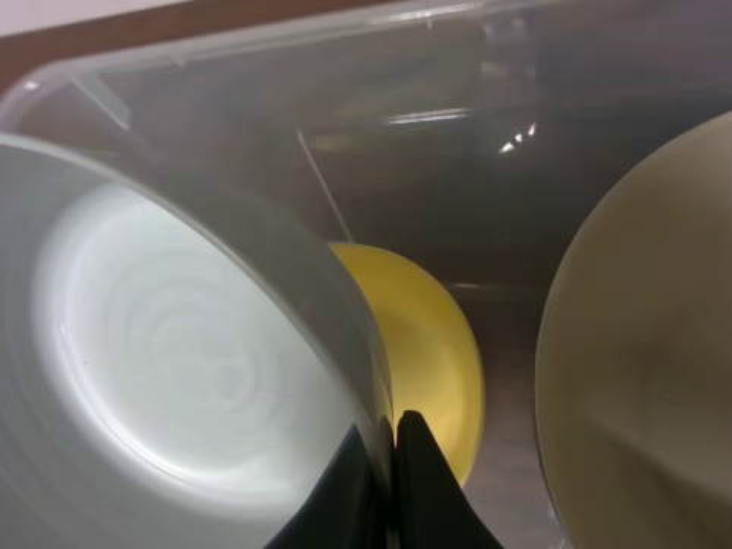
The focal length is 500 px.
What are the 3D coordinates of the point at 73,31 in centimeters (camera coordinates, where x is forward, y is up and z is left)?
(43.0, 20.9, 25.0)

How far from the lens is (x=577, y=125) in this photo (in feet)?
0.848

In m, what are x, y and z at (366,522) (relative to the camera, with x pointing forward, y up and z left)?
(0.060, -0.030, 0.000)

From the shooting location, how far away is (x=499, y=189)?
25.9 centimetres

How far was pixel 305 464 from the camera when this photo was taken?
132mm

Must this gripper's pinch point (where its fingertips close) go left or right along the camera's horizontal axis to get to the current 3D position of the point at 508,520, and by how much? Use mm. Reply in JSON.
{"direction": "right", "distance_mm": 56}

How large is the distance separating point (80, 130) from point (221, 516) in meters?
0.144

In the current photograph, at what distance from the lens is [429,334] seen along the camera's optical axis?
19.0 cm

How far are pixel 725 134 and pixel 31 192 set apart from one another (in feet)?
0.615

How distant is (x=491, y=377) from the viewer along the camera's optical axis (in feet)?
0.742

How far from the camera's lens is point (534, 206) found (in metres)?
0.250

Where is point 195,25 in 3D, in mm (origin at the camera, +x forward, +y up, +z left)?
(384, 193, 131)

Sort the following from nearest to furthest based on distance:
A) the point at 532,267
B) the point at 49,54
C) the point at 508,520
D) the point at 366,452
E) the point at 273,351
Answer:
the point at 366,452 → the point at 273,351 → the point at 508,520 → the point at 532,267 → the point at 49,54

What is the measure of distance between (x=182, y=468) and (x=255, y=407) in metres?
0.029

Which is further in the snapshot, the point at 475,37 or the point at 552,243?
the point at 475,37

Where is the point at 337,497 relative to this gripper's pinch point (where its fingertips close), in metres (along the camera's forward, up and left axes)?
(-0.033, 0.007, 0.007)

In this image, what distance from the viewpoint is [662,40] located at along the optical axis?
261 mm

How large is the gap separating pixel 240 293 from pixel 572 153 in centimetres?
20.3

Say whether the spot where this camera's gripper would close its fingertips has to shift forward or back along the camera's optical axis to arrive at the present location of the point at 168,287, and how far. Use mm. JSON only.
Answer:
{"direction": "forward", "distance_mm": 32}

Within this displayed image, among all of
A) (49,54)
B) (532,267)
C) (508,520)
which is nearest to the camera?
(508,520)

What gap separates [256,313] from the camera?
0.124 metres

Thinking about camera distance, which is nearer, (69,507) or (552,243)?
(69,507)

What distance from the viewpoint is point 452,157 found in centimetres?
27.4

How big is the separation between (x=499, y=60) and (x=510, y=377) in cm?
18.5

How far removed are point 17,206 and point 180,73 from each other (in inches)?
2.77

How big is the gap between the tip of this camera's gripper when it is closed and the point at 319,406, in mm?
36

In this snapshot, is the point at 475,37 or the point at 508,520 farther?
the point at 475,37
